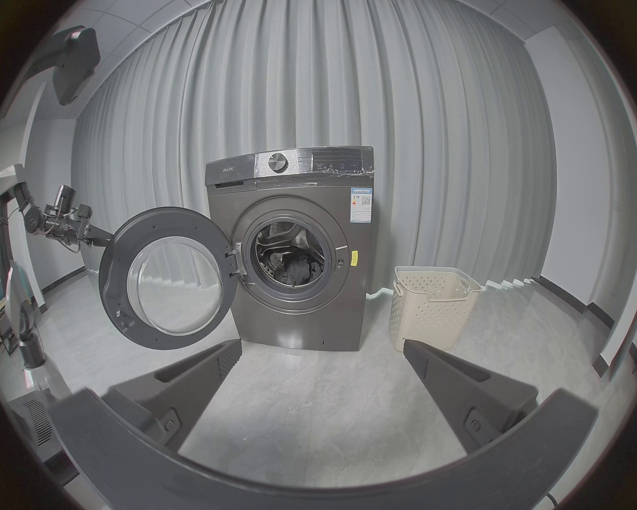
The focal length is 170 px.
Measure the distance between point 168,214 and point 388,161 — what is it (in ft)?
3.635

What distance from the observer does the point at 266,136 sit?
36.80 inches

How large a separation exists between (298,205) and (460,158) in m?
1.138

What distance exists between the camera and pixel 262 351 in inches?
29.43

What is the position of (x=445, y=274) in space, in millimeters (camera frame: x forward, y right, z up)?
(780, 661, -103)

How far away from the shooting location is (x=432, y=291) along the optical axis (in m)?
0.816

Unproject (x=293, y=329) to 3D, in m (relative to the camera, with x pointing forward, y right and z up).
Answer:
(0.710, -0.112, -0.321)

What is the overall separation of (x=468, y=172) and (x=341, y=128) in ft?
2.918

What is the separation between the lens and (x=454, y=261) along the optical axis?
3.516 ft

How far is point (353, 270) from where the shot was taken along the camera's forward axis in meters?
0.588

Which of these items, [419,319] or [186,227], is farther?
[419,319]

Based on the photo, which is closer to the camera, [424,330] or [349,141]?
[424,330]

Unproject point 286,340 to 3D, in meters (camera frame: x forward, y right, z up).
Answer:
(0.739, -0.150, -0.393)

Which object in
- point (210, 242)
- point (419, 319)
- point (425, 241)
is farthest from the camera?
point (425, 241)

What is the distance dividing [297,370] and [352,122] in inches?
51.18

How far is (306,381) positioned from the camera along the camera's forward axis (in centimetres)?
59.8

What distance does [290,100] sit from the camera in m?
0.829

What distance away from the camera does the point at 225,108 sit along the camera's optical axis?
82.9cm

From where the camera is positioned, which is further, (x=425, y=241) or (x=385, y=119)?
(x=425, y=241)

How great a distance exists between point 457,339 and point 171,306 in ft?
5.941

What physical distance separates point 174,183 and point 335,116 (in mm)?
1238

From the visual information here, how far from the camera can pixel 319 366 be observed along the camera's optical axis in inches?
26.52

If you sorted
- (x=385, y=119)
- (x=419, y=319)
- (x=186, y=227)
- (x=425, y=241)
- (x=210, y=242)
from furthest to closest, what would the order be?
(x=425, y=241) > (x=385, y=119) > (x=419, y=319) > (x=210, y=242) > (x=186, y=227)
